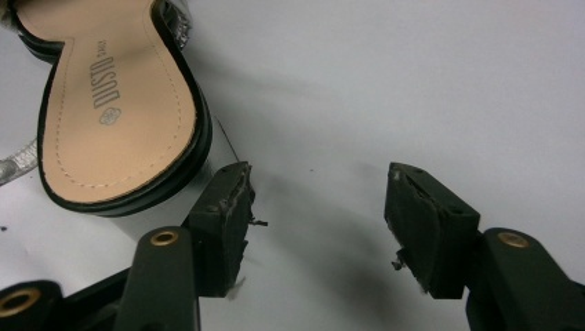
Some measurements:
Using depth, how far is the spot at [447, 184] from the spot at [61, 255]?
A) 40.2cm
B) 17.4cm
C) 61.3cm
D) 26.4cm
B

Could you estimate how far the spot at [509, 128] is from the camera?
A) 14.1cm
B) 51.0cm
C) 26.8cm
A

So how far away from us is the spot at [68, 255] in this picture?
A) 7.0cm
B) 24.4cm
C) 3.7cm
D) 13.1cm
D

which is deeper the spot at [355, 203] or the spot at [226, 48]
A) the spot at [355, 203]
B) the spot at [226, 48]
B

How far away from the viewer does the spot at [447, 184] sit?
A) 13.2cm
B) 8.5cm
C) 20.6cm
A

Could you tell me how far apart the spot at [226, 48] and the spot at [509, 128] really are?
A) 15.4cm
B) 8.1cm
C) 4.2cm
A

What's the z-distance of the spot at [61, 255] from the camera?
A) 13.1cm
B) 23.7cm
A

